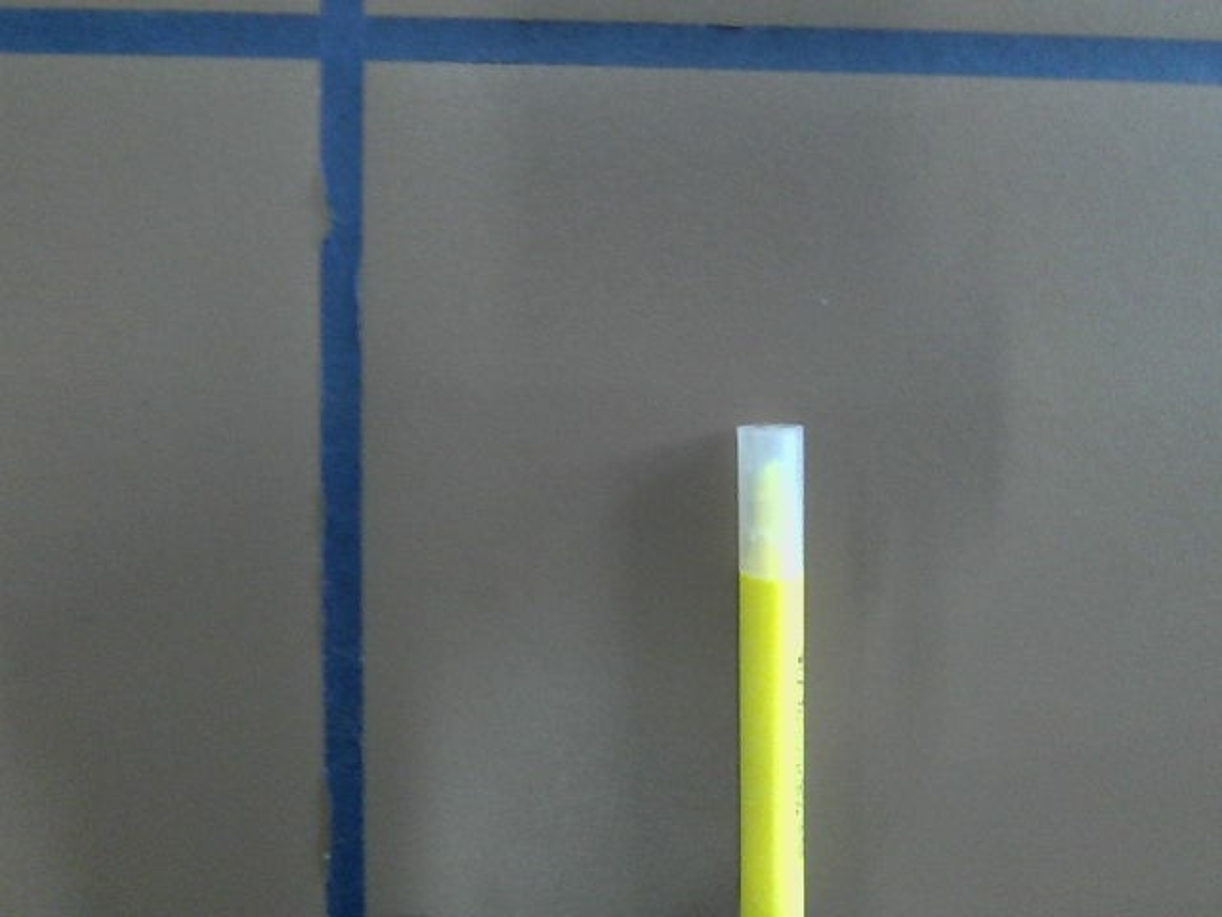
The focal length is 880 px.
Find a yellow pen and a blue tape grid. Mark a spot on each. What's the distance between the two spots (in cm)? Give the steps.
Yellow pen: at (770, 591), depth ≈ 21.5 cm
Blue tape grid: at (340, 37), depth ≈ 20.5 cm
Offset across the image ≈ 16.5 cm
Depth offset = 21.5 − 20.5 = 1.0 cm
Distance = √(offset across the image² + depth offset²) = √(16.5² + 1.0²) = 16.5 cm
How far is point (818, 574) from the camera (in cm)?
22.2
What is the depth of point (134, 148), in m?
0.21
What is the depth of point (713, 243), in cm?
21.2
